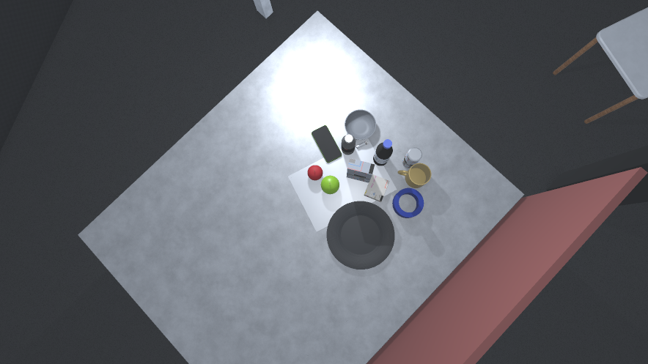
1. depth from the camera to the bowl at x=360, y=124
153 cm
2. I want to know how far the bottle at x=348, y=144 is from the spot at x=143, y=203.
86 cm
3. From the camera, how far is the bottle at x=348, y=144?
140 cm
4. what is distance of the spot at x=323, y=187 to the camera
144 cm
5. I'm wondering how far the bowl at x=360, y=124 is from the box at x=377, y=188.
27 cm
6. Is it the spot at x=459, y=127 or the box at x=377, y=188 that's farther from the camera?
The spot at x=459, y=127
